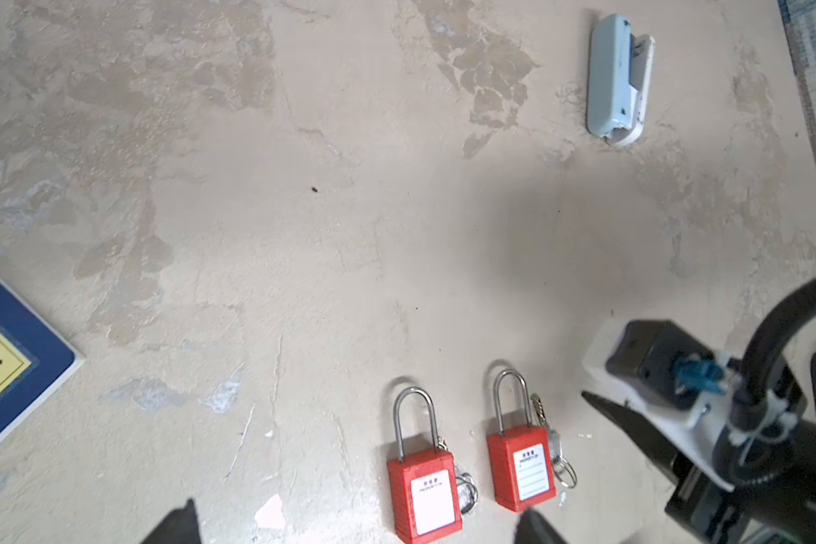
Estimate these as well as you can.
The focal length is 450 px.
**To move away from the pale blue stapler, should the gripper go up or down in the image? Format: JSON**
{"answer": "down"}

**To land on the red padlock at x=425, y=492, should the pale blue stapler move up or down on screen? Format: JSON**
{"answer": "down"}

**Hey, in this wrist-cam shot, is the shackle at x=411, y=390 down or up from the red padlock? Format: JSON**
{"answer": "up"}

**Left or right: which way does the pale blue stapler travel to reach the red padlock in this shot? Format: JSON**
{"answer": "left"}

